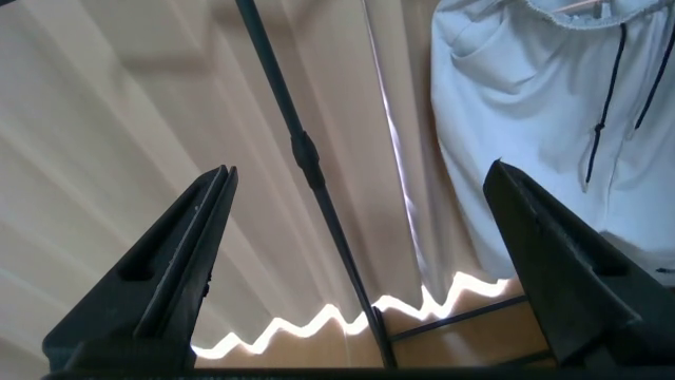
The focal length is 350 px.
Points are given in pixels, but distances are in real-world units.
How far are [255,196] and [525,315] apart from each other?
0.866m

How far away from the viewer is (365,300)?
748 millimetres

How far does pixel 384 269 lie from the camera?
3.416 ft

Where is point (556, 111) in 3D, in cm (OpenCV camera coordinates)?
(36.4, -13.0, 54.9)

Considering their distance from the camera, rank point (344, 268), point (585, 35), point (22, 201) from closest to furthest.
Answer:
point (585, 35) < point (22, 201) < point (344, 268)

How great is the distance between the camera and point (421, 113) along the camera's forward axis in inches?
26.11

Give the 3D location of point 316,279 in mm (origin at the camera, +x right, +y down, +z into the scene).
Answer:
(-42, 262, 1038)

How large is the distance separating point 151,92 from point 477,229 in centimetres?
75.6

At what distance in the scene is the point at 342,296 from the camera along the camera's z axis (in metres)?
1.062

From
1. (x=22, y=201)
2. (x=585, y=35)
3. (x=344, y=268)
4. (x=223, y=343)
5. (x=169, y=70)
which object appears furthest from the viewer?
(x=223, y=343)

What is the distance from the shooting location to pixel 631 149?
1.550ft

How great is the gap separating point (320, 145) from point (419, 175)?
228 millimetres

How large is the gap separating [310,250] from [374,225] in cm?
18.4

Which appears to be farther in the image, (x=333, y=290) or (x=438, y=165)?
(x=333, y=290)

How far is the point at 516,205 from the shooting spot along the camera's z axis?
0.156 metres

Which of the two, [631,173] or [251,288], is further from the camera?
[251,288]

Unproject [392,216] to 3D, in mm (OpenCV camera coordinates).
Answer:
(155, 63, 865)

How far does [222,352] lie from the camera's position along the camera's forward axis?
1231 mm

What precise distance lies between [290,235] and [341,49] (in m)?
0.490

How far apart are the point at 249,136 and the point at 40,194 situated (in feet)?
1.434

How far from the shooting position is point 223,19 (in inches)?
19.54

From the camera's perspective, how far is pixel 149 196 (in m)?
0.738

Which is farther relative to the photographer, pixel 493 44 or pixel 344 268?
pixel 344 268
